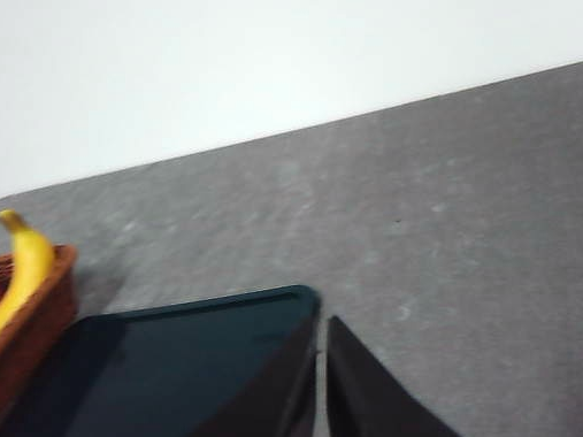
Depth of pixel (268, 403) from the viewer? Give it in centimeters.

Around 8.4 centimeters.

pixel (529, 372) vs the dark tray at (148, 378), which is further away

The dark tray at (148, 378).

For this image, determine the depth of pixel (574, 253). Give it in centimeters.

Around 38.3 centimeters.

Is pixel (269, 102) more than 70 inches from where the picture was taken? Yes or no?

No.

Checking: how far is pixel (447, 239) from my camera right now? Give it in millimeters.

Around 447 millimeters.

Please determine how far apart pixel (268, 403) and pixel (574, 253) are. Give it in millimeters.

Around 370 millimeters.

